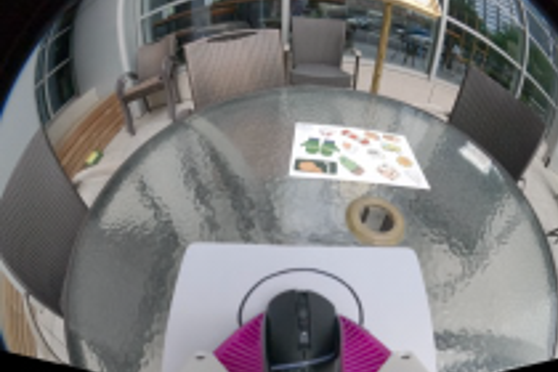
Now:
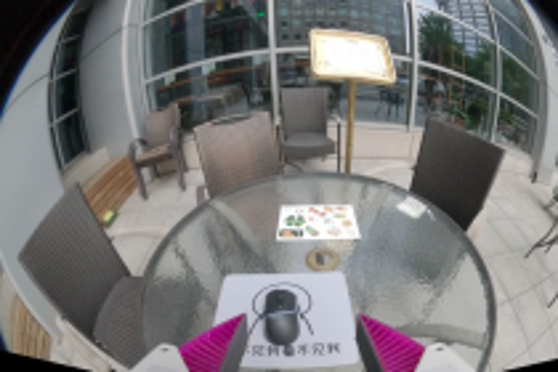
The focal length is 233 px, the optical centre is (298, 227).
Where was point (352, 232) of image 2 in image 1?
[414, 177]
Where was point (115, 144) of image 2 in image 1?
[105, 83]
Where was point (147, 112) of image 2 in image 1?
[140, 46]
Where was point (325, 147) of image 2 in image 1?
[340, 79]
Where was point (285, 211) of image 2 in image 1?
[303, 131]
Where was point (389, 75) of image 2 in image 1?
[432, 7]
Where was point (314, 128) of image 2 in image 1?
[328, 61]
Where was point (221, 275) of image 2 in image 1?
[184, 240]
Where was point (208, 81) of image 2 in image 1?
[211, 12]
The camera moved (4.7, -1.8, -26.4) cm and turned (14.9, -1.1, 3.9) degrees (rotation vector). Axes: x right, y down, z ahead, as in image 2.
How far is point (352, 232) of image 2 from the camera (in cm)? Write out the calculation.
In image 1: (414, 177)
Lens distortion: too large to triangulate
Estimated depth ≈ 60.6 cm
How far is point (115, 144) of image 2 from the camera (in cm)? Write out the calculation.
In image 1: (105, 83)
Lens distortion: too large to triangulate
Estimated depth ≈ 229.0 cm
